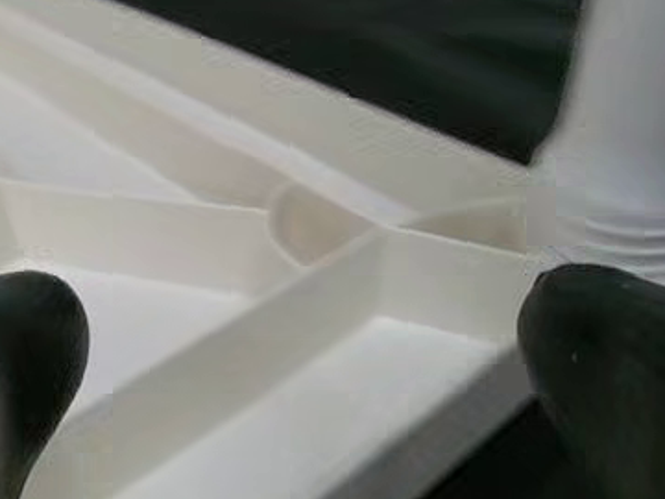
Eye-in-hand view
In this photo, of the point at (x=266, y=194) and the point at (x=13, y=344), the one closer to the camera is the point at (x=13, y=344).
The point at (x=342, y=156) has a depth from the camera of 261 mm.
With the point at (x=599, y=300) set to zero depth, the point at (x=346, y=285) sits at 106 mm.
Looking at the point at (x=172, y=455) and the point at (x=165, y=111), the one further back is the point at (x=165, y=111).
The actual distance between the point at (x=172, y=455) and the point at (x=342, y=156) is close to 128 mm.
The direct distance between the point at (x=13, y=344) and the point at (x=266, y=194) works out to 172 mm.
